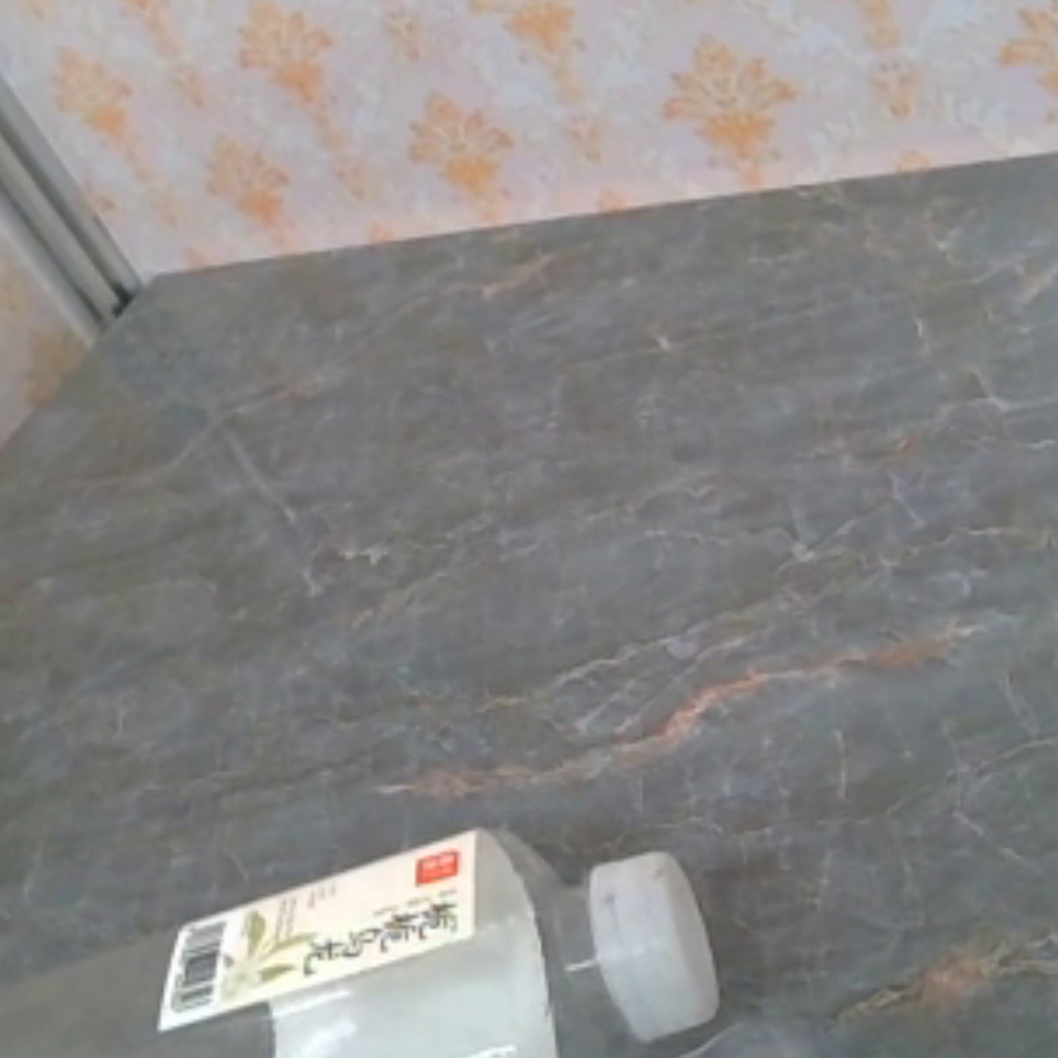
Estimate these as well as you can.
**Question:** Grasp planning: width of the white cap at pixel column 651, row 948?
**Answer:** Roughly 2.4 centimetres.

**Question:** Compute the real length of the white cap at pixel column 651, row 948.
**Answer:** Maybe 3.8 centimetres.

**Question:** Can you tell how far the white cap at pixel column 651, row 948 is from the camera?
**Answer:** I'd say 29.2 centimetres.

